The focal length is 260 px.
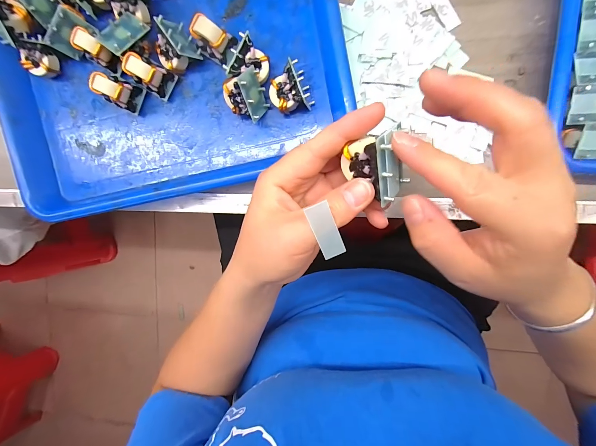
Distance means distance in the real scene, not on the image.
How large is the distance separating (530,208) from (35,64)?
0.41 meters

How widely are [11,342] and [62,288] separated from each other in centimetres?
26.4

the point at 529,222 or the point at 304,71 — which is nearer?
the point at 529,222

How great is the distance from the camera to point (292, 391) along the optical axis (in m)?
0.19

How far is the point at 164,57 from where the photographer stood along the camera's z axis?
0.795 ft

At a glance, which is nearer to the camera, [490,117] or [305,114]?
[490,117]

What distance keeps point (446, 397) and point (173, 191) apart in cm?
26.7

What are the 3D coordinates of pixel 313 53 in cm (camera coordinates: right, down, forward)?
(1.4, -15.3, 23.9)

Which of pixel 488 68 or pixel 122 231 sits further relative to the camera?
pixel 122 231

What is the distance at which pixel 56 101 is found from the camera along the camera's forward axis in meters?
0.27

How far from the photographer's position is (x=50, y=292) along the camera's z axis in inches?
45.63

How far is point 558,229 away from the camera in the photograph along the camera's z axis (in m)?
0.12

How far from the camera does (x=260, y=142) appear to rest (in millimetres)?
255

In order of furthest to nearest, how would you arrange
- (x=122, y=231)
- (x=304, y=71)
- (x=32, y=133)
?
(x=122, y=231), (x=32, y=133), (x=304, y=71)

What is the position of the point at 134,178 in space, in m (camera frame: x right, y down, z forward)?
(-0.170, -0.047, 0.276)

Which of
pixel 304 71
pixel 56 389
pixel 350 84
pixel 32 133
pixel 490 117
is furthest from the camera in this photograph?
pixel 56 389

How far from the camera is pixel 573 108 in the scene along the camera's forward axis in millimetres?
195

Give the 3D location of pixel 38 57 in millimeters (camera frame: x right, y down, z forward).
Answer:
(-244, -156, 249)

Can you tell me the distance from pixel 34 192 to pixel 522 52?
0.47 meters

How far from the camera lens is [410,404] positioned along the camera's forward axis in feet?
0.57

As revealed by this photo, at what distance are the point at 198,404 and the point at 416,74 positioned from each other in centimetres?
34.8

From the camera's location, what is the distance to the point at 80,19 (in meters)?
0.24
